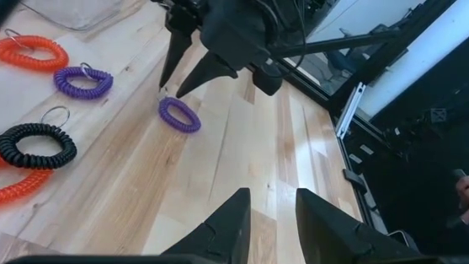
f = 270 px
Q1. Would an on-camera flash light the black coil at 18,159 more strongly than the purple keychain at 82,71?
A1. yes

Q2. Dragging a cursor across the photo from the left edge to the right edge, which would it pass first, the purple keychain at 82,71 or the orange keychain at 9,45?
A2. the orange keychain

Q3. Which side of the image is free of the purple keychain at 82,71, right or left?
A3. right

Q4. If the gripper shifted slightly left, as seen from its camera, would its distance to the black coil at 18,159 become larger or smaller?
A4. smaller

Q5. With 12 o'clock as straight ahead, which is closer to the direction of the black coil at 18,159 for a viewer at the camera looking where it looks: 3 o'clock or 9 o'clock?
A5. 9 o'clock

